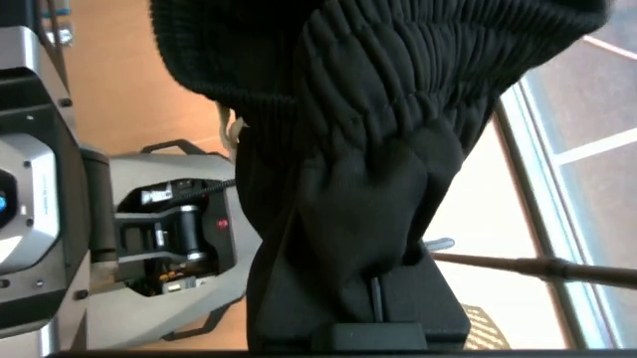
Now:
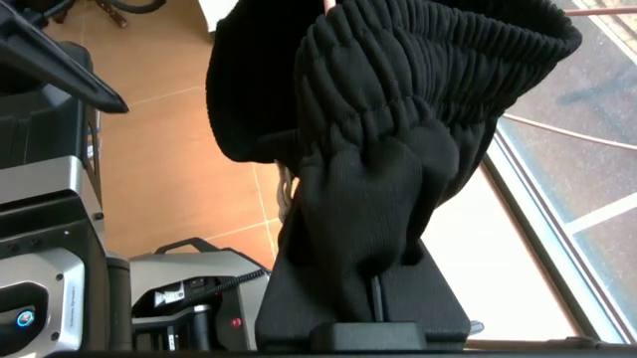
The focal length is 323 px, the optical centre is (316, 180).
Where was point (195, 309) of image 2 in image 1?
[182, 209]
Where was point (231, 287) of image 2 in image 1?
[218, 191]
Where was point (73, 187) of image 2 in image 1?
[29, 65]
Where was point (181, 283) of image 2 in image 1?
[168, 184]
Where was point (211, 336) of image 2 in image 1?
[198, 235]
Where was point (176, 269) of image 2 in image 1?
[163, 170]
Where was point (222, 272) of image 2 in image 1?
[209, 176]
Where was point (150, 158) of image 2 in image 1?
[131, 51]
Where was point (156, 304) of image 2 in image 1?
[144, 202]
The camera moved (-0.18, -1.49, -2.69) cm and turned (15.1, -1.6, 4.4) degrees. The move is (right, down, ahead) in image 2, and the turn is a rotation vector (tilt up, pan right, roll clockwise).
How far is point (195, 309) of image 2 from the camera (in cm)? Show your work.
In image 1: (182, 209)
Lens distortion: small
Without the rotation = (182, 209) rotated by (-15.1, 1.6, -4.4) degrees = (190, 309)
Shift in x = 190 − 195 = -5 px, too small to triangulate
Estimated depth ≈ 97.0 cm
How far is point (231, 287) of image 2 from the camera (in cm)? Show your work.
In image 1: (218, 191)
Lens distortion: small
Without the rotation = (218, 191) rotated by (-15.1, 1.6, -4.4) degrees = (228, 286)
Shift in x = 228 − 231 = -3 px, too small to triangulate
Estimated depth ≈ 97.2 cm
